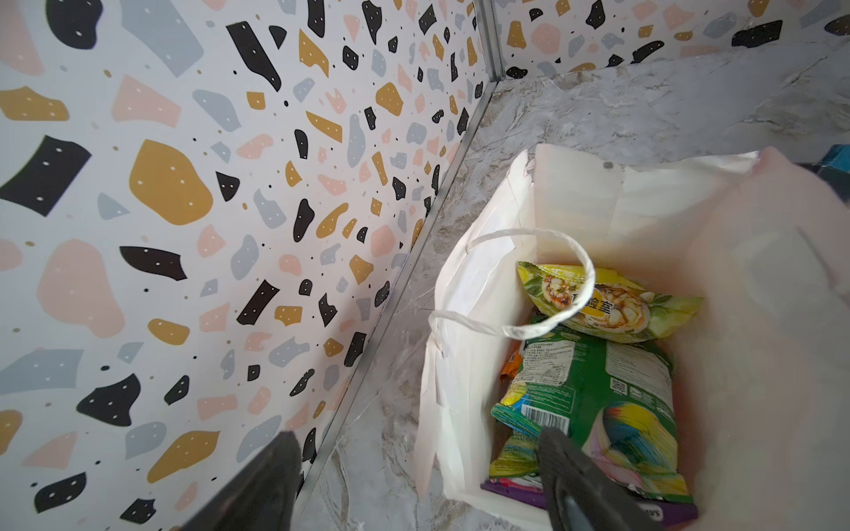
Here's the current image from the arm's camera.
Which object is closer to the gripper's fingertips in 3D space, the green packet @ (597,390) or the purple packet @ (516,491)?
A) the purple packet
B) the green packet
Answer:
A)
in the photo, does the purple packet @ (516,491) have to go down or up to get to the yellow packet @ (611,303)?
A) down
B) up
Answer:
B)
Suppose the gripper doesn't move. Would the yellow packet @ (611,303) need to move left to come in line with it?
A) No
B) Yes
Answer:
B)
